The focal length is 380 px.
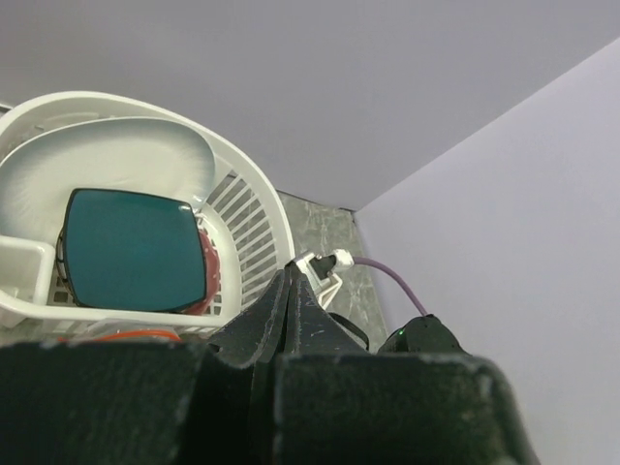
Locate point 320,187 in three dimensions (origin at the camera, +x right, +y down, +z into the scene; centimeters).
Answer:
(2.8, -11.6, 92.9)

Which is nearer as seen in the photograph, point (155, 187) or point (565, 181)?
point (155, 187)

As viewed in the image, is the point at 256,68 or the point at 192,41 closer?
the point at 192,41

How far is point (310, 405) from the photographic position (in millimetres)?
30

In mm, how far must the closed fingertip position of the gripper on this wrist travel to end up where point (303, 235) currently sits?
747

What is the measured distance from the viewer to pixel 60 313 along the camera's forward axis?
0.363 meters

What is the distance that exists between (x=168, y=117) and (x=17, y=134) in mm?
194

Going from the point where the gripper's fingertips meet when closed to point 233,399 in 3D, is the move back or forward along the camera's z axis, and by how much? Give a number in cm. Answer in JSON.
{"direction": "back", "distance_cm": 10.0}

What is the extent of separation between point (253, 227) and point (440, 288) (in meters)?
0.471

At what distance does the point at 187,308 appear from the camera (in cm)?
53.6

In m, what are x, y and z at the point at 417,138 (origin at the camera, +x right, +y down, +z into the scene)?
(0.236, -0.211, 0.825)

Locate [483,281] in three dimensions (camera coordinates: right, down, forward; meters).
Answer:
(0.374, 0.099, 0.806)

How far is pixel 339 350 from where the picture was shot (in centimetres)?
8.0

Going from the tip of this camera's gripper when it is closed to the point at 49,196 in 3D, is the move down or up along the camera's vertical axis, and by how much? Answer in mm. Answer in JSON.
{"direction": "up", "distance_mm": 68}

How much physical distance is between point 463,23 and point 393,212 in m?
0.494

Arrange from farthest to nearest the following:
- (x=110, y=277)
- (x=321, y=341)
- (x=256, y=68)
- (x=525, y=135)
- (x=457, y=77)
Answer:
(x=525, y=135)
(x=457, y=77)
(x=256, y=68)
(x=110, y=277)
(x=321, y=341)

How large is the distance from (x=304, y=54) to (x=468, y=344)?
2.192 ft

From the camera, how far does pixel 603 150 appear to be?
0.669 metres

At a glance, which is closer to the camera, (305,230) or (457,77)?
(457,77)

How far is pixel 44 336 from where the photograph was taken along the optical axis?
0.480 metres

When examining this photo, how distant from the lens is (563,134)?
28.27 inches

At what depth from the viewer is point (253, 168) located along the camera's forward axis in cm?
64.4

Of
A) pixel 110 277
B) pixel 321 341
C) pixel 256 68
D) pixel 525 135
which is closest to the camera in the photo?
pixel 321 341

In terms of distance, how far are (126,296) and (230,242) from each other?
24.9 centimetres

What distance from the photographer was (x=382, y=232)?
3.335 feet

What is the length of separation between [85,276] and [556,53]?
0.844 meters

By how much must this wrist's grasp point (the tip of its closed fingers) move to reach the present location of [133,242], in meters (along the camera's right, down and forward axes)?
(-0.238, -0.007, 0.376)
